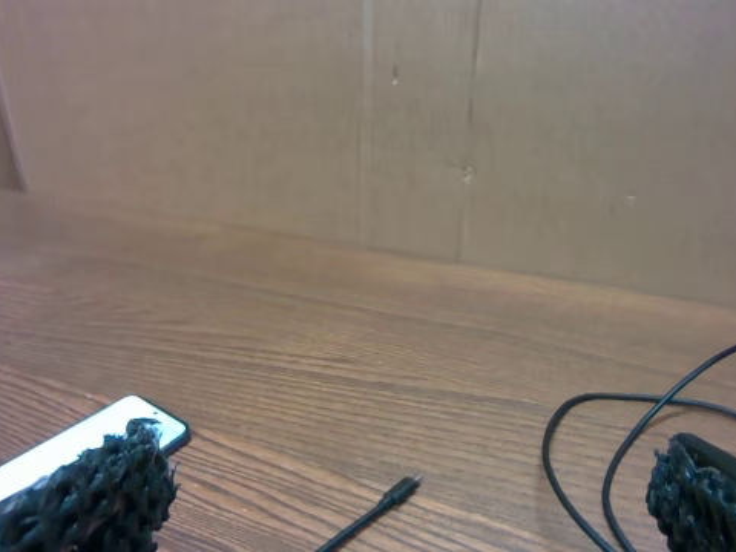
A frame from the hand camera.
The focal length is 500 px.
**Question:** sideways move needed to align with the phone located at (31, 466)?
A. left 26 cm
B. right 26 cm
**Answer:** A. left 26 cm

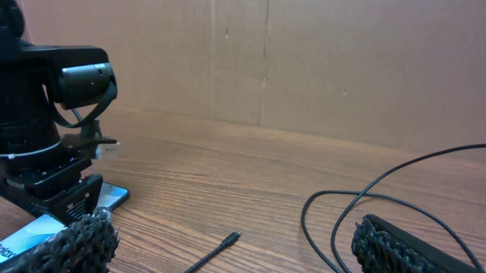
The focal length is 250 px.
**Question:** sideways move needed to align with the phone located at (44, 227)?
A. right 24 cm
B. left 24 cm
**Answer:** B. left 24 cm

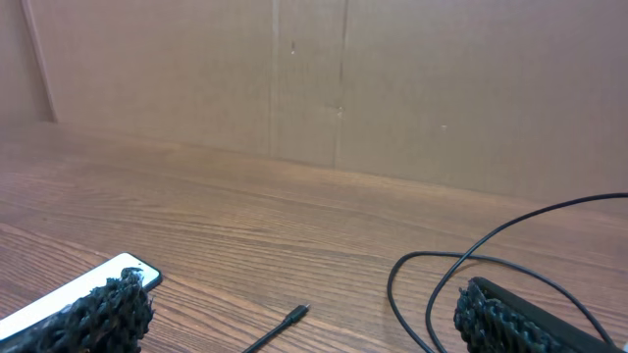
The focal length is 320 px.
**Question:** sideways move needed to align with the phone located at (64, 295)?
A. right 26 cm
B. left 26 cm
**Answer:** B. left 26 cm

